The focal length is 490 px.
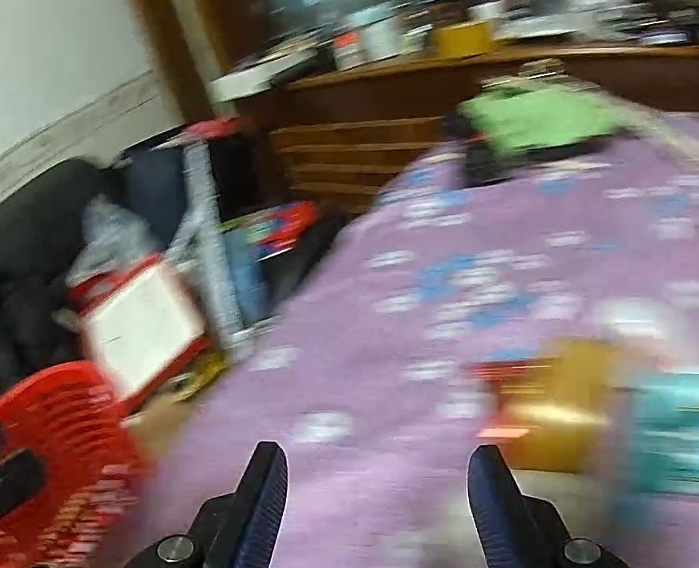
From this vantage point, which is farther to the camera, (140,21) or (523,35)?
(140,21)

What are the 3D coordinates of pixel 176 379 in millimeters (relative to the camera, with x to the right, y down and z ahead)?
(-290, 154, 775)

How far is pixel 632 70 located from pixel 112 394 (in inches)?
31.76

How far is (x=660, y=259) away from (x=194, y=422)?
0.372 metres

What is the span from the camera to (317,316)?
0.392 m

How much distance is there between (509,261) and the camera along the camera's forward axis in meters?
0.382

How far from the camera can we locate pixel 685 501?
7.07 inches

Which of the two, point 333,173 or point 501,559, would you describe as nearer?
point 501,559

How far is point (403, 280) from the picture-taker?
398mm

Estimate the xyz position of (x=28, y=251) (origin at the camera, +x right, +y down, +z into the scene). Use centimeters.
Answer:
(-80.3, -9.7, 104.0)

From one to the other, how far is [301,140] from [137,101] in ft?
2.434

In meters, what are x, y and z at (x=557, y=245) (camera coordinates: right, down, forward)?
(0.171, -0.034, 0.380)

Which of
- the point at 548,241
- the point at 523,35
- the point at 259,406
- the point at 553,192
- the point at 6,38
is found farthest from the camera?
the point at 6,38

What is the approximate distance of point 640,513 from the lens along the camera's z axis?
0.185 metres

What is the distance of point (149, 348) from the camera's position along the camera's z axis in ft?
2.674

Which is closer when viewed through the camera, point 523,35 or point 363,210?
point 523,35

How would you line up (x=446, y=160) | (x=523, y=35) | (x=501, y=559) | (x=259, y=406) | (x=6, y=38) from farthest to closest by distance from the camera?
(x=6, y=38), (x=523, y=35), (x=446, y=160), (x=259, y=406), (x=501, y=559)

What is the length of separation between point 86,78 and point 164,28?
1.038 feet

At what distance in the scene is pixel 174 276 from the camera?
2.988 feet

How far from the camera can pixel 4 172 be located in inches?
45.11

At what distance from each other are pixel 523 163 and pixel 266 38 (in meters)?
0.985

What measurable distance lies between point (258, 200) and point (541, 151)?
0.920 metres

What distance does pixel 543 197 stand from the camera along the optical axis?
1.472 feet
